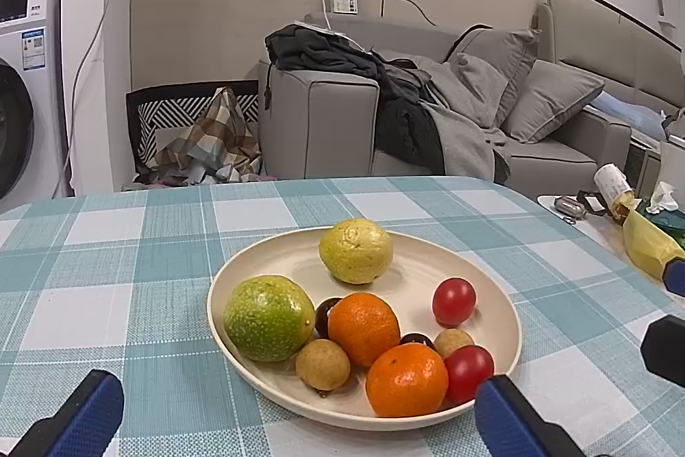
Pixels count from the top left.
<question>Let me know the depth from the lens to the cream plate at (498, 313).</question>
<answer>about 25.9cm</answer>
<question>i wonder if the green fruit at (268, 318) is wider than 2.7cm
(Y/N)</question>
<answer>Y</answer>
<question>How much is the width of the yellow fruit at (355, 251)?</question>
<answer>about 5.0cm</answer>
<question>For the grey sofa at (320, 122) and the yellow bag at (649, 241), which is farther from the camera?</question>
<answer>the grey sofa</answer>
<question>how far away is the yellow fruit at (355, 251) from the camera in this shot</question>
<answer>about 28.6cm</answer>
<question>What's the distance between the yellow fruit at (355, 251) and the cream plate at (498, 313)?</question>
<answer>about 10.8cm</answer>
